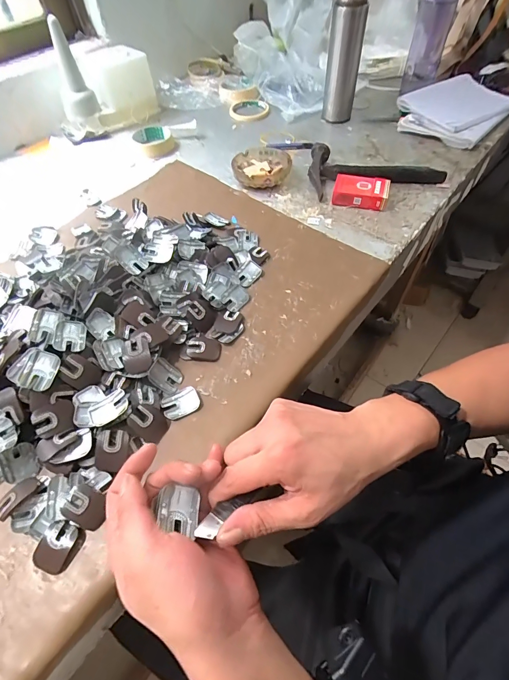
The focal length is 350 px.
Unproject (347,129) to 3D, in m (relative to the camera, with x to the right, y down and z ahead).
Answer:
(0.200, -0.453, 0.758)

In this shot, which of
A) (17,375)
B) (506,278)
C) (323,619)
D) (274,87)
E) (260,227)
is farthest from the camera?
(506,278)

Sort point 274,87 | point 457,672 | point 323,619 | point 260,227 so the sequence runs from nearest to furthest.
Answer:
1. point 457,672
2. point 323,619
3. point 260,227
4. point 274,87

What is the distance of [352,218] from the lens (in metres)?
0.570

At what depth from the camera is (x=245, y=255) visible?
512mm

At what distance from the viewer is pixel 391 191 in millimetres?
615

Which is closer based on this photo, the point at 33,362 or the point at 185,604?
the point at 185,604

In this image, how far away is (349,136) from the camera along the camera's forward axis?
0.745m

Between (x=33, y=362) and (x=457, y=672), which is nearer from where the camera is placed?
(x=457, y=672)

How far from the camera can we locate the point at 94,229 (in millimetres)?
580

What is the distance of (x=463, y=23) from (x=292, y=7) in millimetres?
425

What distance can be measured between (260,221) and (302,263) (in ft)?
0.398

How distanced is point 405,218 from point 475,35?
0.672 metres

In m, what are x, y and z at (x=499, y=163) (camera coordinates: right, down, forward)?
(0.750, -0.539, 1.074)

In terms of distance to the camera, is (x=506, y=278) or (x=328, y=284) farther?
(x=506, y=278)

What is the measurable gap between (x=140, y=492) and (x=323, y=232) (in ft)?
1.504

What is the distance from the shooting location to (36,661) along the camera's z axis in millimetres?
270

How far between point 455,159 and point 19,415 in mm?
811

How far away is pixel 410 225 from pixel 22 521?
2.038 ft

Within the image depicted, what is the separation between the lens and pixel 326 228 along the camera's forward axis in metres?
0.561

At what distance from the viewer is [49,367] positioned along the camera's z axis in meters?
0.358

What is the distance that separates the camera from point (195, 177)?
674mm

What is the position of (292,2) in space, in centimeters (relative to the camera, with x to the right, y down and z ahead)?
(10.0, -87.8, 91.3)
